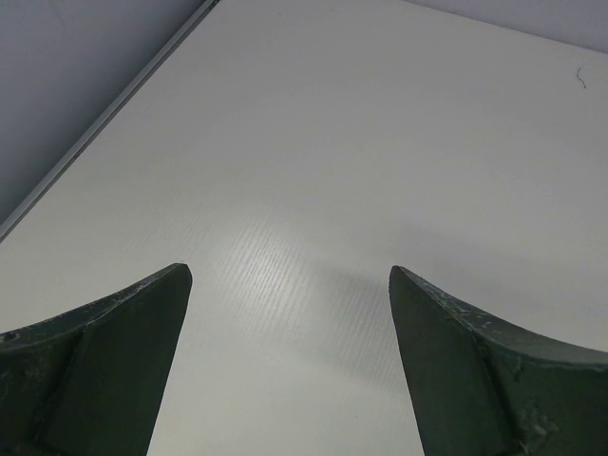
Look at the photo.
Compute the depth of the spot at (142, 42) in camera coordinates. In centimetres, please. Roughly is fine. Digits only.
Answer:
50
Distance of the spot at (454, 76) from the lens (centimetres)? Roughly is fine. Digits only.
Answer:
45
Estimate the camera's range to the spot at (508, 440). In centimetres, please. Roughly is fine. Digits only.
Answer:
7
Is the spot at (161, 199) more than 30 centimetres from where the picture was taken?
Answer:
Yep.
